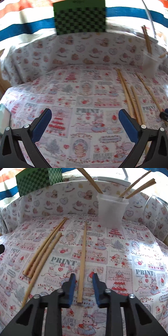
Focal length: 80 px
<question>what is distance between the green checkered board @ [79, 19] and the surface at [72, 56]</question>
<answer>155 mm</answer>
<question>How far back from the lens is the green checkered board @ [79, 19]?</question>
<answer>191 mm</answer>
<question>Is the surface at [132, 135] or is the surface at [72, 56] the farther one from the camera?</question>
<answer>the surface at [72, 56]</answer>
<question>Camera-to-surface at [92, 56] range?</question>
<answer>311 mm</answer>
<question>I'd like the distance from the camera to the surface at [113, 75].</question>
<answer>274 mm</answer>
